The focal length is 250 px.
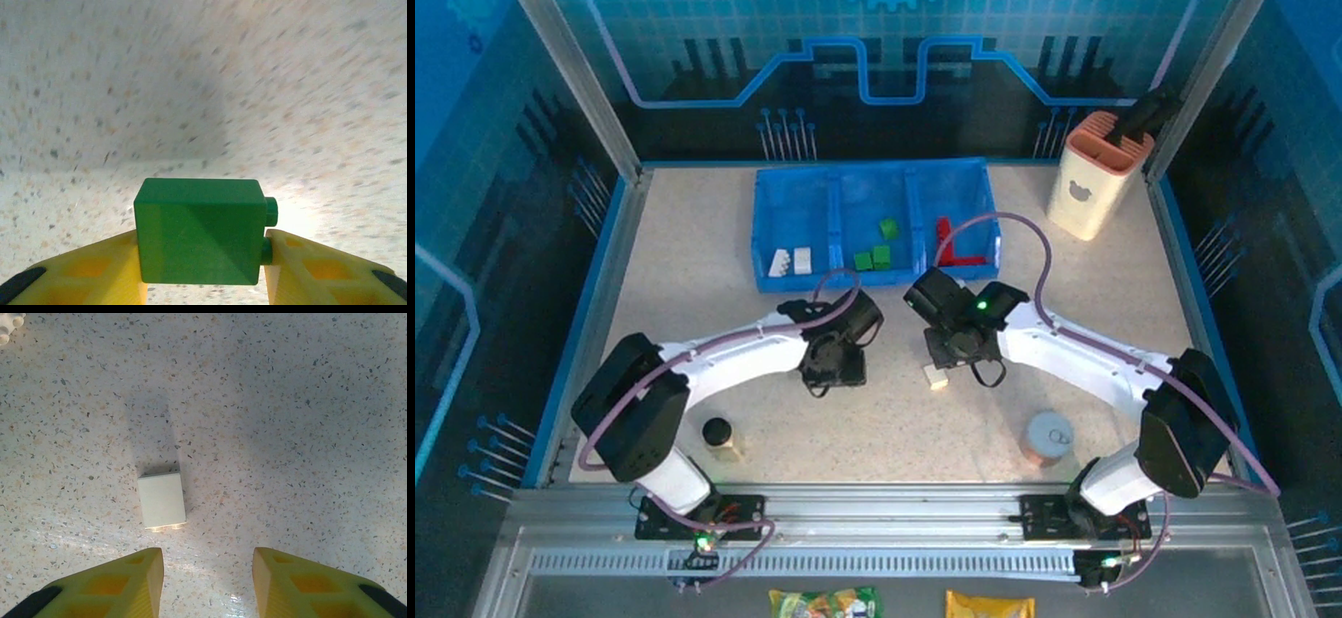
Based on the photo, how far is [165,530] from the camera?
0.656 feet

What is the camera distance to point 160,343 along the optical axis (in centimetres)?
18.7

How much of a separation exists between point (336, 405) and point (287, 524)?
105mm

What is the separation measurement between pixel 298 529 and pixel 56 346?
0.778 ft

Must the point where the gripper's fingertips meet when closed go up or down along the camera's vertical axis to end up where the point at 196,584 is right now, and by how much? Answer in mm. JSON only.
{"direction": "down", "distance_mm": 62}

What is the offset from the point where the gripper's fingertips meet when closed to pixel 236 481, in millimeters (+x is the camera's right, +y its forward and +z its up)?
(24, 108, 24)

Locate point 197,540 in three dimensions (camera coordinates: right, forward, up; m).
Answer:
(-0.006, 0.203, -0.059)

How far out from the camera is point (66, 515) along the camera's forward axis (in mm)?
193

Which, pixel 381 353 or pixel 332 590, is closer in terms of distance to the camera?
pixel 332 590

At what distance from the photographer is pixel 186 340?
0.618ft

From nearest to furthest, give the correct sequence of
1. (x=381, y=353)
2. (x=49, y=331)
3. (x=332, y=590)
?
1. (x=332, y=590)
2. (x=49, y=331)
3. (x=381, y=353)

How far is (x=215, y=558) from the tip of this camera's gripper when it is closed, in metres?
0.12

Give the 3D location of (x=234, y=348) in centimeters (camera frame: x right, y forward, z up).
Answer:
(2.3, 19.2, 9.3)

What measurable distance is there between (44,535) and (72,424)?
0.293 feet

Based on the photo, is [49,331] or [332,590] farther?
[49,331]

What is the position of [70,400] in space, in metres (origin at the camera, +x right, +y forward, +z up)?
(-0.100, 0.186, 0.051)

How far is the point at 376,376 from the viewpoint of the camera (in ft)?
0.66

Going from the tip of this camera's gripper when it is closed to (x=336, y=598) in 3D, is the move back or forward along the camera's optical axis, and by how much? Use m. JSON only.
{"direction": "back", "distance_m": 0.036}

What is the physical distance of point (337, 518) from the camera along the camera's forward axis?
8.30 inches

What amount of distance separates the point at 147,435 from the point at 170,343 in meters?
0.07

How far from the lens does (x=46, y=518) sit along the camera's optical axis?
192mm

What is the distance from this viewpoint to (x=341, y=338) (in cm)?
19.7

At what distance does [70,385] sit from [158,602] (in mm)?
169

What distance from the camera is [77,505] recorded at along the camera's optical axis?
19.3 cm

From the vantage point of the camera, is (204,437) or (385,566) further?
(385,566)

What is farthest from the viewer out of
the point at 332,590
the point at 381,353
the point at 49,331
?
the point at 381,353

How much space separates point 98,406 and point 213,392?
0.290ft
